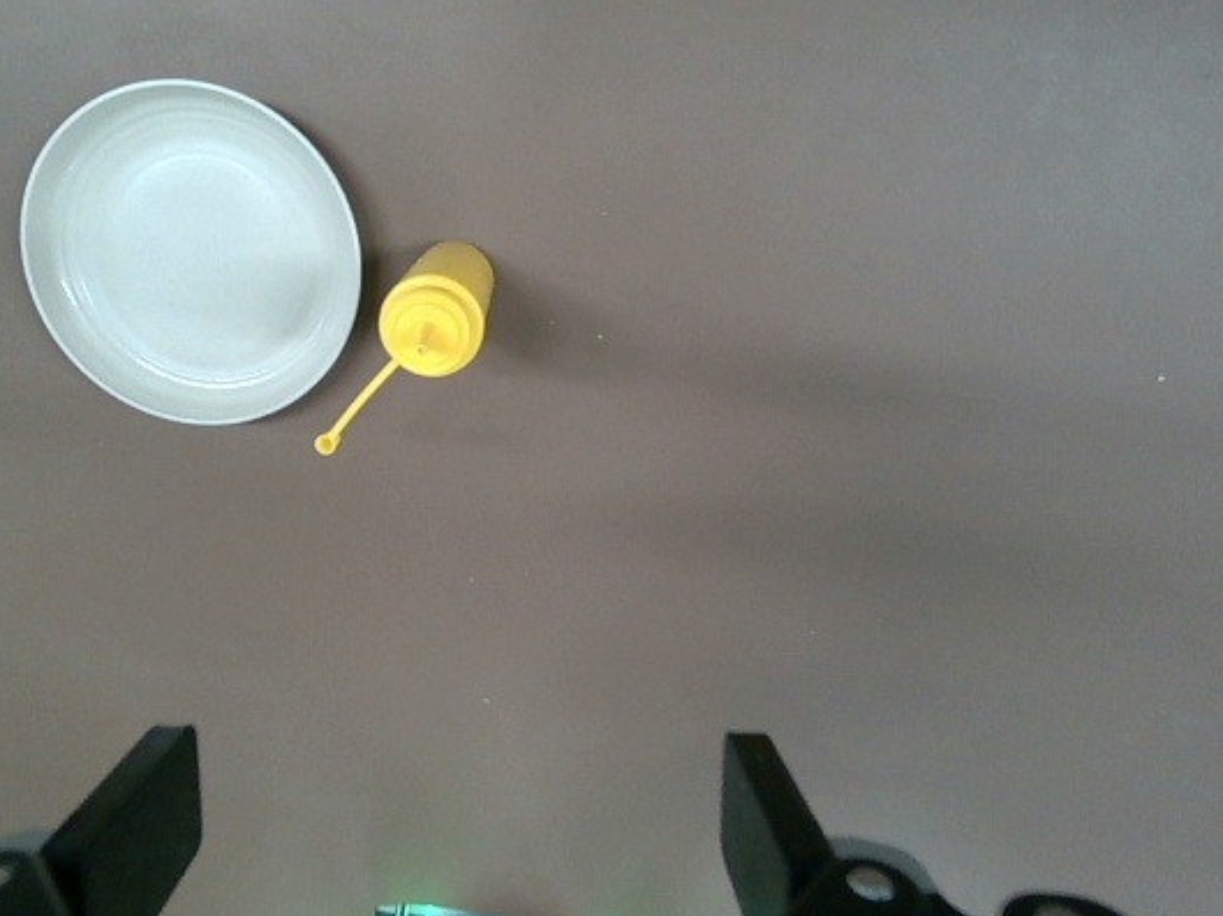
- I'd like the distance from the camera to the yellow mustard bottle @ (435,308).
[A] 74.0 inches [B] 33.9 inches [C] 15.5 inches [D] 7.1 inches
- C
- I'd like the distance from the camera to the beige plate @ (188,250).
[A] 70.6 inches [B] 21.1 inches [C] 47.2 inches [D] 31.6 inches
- B
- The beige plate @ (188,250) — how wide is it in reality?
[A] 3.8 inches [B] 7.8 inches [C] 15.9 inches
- B
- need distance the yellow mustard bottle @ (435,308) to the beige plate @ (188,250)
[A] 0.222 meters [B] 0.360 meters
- A
